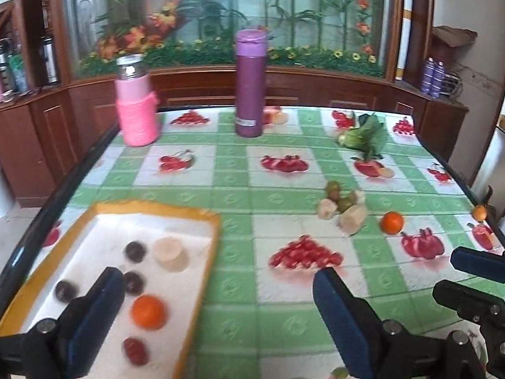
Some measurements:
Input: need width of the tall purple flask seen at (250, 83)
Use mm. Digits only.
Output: 58
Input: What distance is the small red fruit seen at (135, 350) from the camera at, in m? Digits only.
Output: 0.209
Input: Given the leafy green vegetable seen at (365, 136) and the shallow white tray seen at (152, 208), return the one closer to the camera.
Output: shallow white tray
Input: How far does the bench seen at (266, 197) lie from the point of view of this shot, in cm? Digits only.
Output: 40.2
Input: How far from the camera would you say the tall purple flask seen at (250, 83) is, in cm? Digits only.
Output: 49.2
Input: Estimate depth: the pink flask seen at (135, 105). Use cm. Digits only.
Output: 48.2
